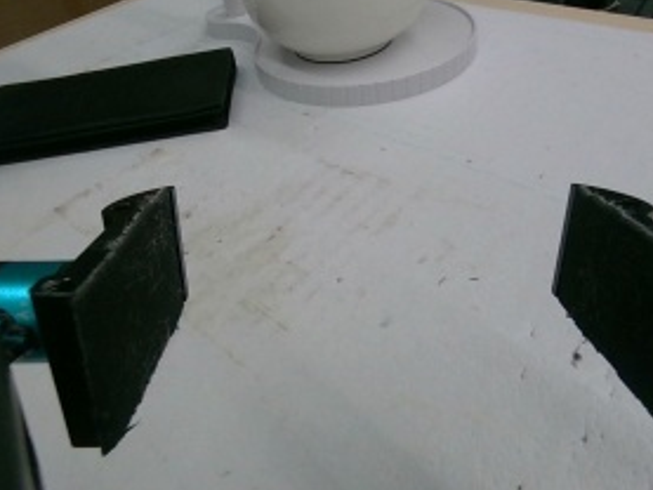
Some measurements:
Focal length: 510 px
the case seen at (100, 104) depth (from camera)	14 in
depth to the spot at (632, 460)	6 in
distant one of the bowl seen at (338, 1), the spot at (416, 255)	the bowl seen at (338, 1)
